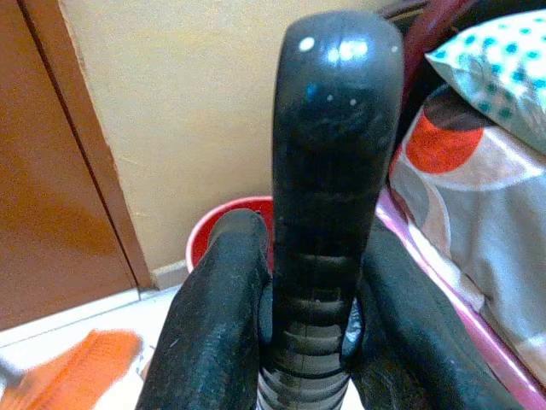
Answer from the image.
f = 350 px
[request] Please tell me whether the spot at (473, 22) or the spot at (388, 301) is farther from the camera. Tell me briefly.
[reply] The spot at (473, 22) is more distant.
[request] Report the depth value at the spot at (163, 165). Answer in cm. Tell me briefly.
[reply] That's 64.6 centimeters.
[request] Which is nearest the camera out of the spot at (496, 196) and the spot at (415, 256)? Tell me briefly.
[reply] Looks like the spot at (496, 196).
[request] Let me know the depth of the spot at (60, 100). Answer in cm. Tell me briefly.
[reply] I'd estimate 50.0 centimeters.
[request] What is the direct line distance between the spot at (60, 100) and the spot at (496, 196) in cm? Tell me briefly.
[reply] approx 63.1 centimeters
